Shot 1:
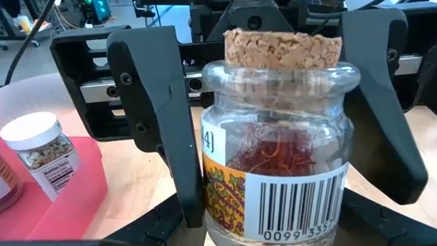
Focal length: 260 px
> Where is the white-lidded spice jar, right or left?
left
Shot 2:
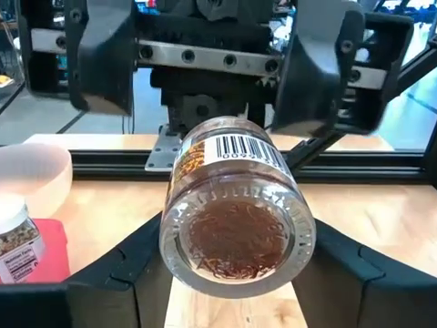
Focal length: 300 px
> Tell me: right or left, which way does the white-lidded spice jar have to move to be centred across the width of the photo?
right
